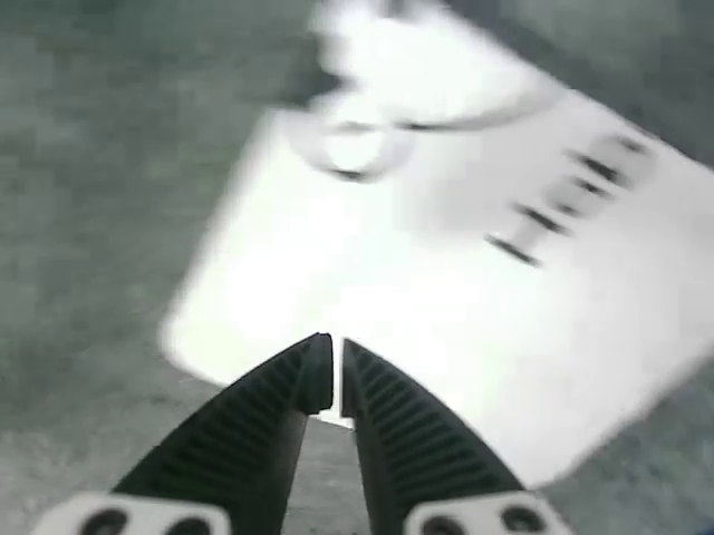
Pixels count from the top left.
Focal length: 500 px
### As seen in the photo, which lies farther from the camera: the spot at 23,469 or the spot at 59,278?
That would be the spot at 23,469.

### Find the depth of the white shirt at pixel 446,280.
Roughly 0.189 m from the viewpoint.

### Give me the range from the camera to the spot at 445,237.
0.182 m, roughly.

### What distance separates the spot at 181,145 from the white shirt at pixel 446,280?
~0.105 m

### How far away does the spot at 659,244 sit from the point where this was shot?
I'd say 0.181 m.

### depth of the spot at 208,414 relative to the spot at 143,498, how much more
0.023 m.

